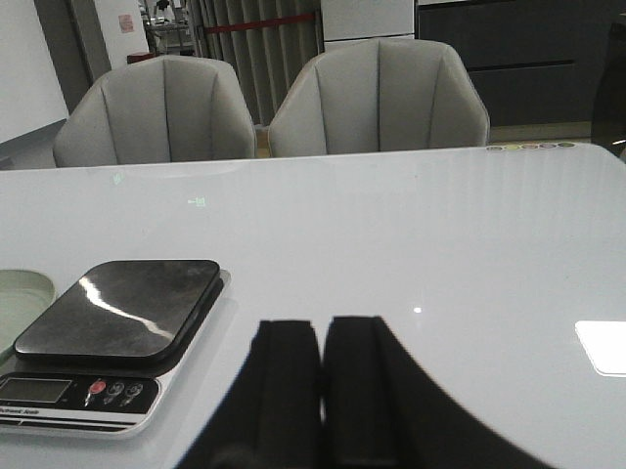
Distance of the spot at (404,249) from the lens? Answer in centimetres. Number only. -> 53.0
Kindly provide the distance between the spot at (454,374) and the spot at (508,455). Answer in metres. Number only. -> 0.306
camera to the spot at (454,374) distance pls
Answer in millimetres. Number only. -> 356
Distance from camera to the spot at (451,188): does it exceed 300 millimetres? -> yep
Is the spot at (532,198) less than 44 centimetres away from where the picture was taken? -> nope
